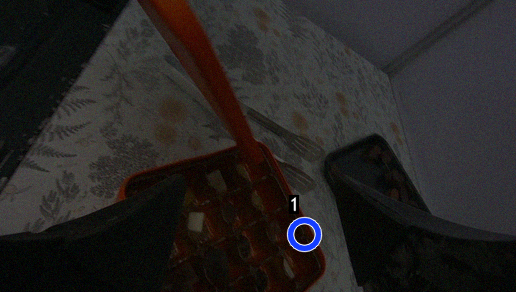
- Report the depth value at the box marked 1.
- Depth: 32.6 centimeters.
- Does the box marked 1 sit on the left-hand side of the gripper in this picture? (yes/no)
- no
